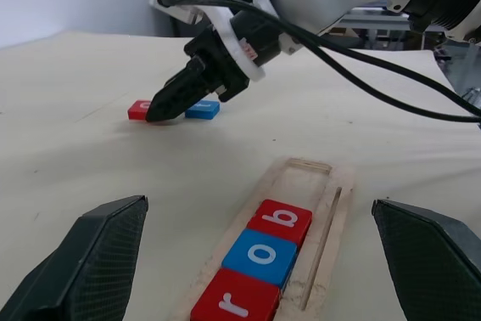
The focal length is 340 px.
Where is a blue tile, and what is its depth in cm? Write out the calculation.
Pixel: (259, 255)
Edges: (233, 245), (292, 267)
Apparent size = √((292 - 233)² + (267 - 245)²) = 63 px
True size ≈ 3.4 cm
Distance = focal length · true size / apparent size = 340 · 3.4 / 63 = 18.3 cm
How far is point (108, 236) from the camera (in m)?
0.073
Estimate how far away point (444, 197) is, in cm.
24.7
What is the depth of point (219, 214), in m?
0.238
